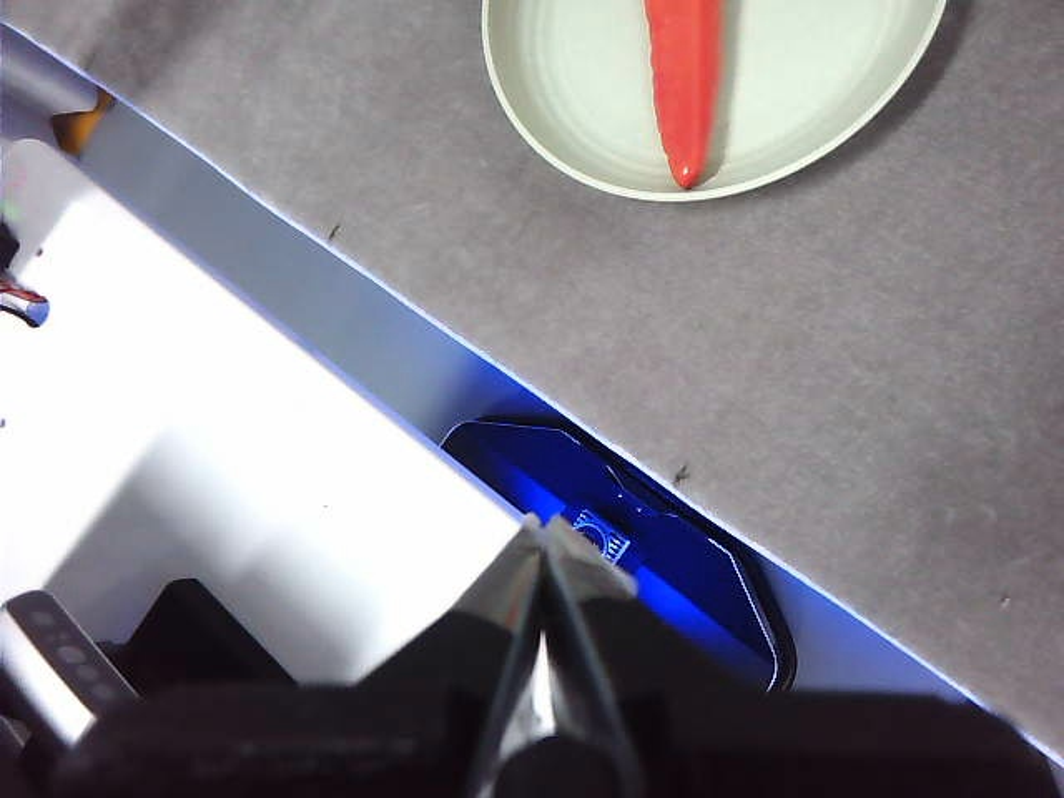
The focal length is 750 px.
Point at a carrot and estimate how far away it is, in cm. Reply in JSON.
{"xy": [685, 25], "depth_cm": 31.7}
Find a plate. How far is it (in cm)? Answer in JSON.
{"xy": [810, 65], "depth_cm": 32.5}
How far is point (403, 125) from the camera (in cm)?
38.8
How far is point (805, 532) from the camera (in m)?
0.30
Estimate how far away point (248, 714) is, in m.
0.06
